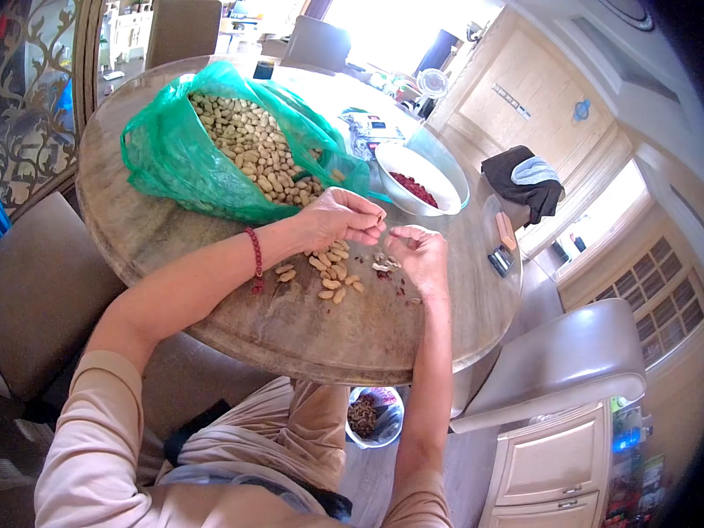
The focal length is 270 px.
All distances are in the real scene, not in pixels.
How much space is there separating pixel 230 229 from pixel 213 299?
0.444 ft

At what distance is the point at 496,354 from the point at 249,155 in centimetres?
106.1

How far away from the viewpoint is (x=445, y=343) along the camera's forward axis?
33.6cm

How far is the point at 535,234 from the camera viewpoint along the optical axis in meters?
2.44

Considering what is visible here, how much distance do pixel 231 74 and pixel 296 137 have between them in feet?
0.60

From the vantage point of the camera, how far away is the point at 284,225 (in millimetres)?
294

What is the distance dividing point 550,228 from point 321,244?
3183 millimetres

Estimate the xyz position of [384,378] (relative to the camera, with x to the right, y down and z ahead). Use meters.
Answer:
(0.048, 0.161, 0.356)

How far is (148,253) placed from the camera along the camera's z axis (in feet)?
0.88

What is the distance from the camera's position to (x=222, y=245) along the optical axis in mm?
260

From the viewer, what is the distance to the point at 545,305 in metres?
2.29

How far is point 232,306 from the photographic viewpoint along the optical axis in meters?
0.29

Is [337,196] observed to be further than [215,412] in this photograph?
No

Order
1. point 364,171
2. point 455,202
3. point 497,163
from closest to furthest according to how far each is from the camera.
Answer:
point 364,171
point 455,202
point 497,163

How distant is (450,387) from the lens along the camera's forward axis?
0.33 metres

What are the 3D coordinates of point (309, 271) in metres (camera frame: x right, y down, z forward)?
(-0.058, 0.011, 0.372)

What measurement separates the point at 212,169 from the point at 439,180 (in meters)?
0.46

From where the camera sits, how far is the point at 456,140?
89.57 inches

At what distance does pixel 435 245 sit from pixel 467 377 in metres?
0.67

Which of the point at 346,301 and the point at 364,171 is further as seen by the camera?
the point at 364,171

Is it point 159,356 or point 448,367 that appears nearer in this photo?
point 448,367

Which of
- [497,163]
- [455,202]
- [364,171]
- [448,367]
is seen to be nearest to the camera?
[448,367]

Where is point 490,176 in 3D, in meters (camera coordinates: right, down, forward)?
(0.792, -0.493, 1.332)
